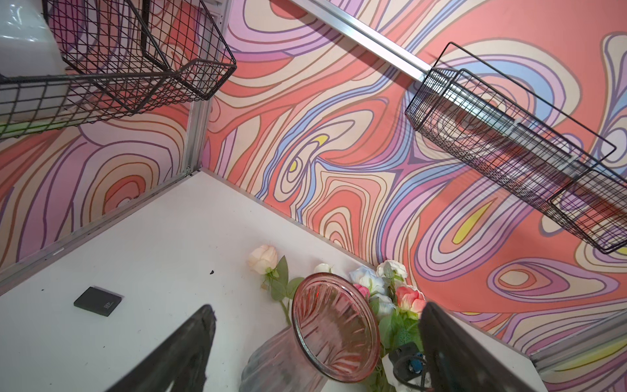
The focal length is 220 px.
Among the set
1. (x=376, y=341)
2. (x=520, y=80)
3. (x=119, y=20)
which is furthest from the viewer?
(x=520, y=80)

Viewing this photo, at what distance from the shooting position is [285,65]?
503 mm

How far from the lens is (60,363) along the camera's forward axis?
0.270 meters

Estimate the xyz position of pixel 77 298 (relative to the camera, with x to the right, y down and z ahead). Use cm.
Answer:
(-33.0, 13.4, 31.3)

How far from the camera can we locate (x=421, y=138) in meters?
0.512

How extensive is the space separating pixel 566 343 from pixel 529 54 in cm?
77.1

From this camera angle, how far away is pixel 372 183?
1.910 ft

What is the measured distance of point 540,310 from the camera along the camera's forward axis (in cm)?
62.5

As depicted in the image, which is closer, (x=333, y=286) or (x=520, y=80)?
(x=333, y=286)

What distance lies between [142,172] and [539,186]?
2.988 ft

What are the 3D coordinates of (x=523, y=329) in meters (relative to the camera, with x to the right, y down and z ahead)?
(0.637, 0.379, 0.665)

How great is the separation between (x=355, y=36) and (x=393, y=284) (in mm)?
533

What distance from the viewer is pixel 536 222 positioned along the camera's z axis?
53.2 centimetres

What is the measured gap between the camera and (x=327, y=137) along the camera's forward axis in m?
0.556

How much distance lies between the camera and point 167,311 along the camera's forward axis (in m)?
0.353

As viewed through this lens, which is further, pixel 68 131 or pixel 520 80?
pixel 520 80

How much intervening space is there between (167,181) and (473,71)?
2.529 feet

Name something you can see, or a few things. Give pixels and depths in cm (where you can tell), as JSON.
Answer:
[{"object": "small black card", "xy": [97, 301], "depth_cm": 31.9}, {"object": "pink glass vase", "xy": [332, 326]}]
